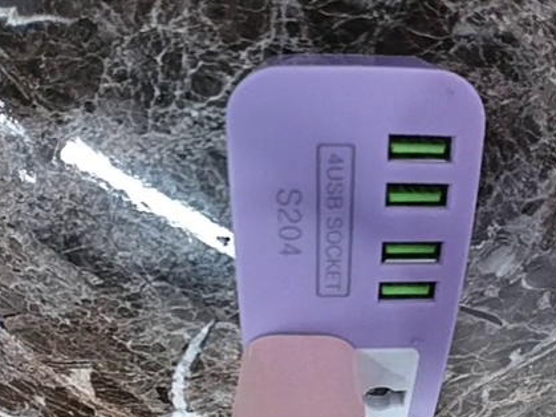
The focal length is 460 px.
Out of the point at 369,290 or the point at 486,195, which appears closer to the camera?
the point at 369,290

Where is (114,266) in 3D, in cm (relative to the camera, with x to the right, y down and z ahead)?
(-5.0, 1.7, 13.2)

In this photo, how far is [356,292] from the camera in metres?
0.093

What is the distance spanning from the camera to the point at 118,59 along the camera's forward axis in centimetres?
10.8

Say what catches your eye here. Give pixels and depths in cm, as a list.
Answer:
- dark brown marble table (44,93): 11.3 cm

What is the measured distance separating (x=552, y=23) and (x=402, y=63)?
4.9 cm

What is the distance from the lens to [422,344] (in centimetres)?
9.7

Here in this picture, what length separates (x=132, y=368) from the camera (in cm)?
14.8

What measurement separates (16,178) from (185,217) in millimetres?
55

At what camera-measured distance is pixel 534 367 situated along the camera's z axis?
136mm

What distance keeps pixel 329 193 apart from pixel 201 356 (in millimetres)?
84

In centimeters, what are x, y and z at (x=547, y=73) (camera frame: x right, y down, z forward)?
(6.9, -3.5, 10.0)

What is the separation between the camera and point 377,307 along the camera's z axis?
0.094m

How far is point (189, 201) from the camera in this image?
122 millimetres

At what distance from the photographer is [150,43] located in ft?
0.348

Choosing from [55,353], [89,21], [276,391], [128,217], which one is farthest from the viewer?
[55,353]

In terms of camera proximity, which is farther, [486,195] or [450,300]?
[486,195]

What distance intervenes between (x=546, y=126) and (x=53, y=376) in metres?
0.187
